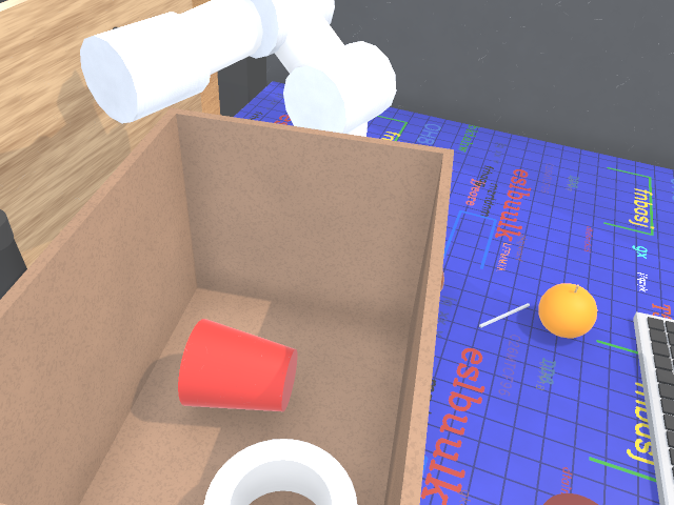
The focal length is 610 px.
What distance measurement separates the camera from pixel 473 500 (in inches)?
20.55

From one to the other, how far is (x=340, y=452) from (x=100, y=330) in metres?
0.231

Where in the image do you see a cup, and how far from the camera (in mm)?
(235, 369), 526 mm

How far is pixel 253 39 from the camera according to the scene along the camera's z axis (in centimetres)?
67.1

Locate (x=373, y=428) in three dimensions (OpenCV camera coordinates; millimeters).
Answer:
(34, 163, 567)

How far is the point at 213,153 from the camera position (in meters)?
0.575

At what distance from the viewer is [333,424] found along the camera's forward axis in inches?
22.35

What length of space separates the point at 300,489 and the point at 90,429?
17.8 cm

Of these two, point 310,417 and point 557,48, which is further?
point 557,48

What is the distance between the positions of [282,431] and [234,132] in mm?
276

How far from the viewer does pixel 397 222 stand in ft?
1.917

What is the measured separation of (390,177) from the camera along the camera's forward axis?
0.554 m

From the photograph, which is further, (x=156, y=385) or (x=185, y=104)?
(x=185, y=104)

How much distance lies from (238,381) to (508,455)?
0.829 ft

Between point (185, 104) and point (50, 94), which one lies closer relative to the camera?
point (50, 94)

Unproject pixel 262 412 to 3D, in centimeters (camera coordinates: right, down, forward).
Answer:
(-6.9, 15.0, 57.3)

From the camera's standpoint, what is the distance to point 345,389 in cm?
59.9

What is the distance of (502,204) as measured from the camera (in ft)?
2.820
